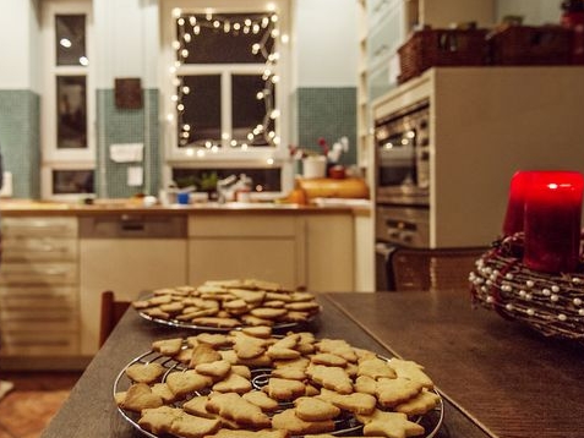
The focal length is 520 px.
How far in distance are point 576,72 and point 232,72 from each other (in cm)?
239

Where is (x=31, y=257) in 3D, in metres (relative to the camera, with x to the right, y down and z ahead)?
(-1.51, 0.23, 2.80)

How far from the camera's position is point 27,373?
9.31ft

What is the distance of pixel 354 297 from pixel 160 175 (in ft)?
9.45

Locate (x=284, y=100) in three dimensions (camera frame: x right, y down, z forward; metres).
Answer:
(-0.08, -0.91, 4.07)

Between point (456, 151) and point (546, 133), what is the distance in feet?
1.12

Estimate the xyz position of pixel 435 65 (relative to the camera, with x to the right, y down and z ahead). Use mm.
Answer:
(569, -644, 2328)

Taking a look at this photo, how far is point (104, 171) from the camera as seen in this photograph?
365 cm

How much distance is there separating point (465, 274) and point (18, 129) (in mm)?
3184

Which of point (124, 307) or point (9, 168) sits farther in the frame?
point (9, 168)

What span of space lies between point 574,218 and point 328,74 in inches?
133

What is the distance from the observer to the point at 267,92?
4067mm

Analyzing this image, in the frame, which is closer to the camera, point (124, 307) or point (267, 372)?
point (267, 372)

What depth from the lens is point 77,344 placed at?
9.38 ft

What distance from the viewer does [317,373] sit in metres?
0.56

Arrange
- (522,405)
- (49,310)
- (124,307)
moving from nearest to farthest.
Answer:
1. (522,405)
2. (124,307)
3. (49,310)

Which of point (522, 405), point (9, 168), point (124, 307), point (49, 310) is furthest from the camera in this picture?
point (9, 168)

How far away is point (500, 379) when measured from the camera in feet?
2.15

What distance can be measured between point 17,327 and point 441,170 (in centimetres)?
236

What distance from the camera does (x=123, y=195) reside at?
3.70m

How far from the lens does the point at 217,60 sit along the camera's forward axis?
4.00 metres

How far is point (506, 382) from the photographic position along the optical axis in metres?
0.65

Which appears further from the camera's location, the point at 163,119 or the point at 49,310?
the point at 163,119
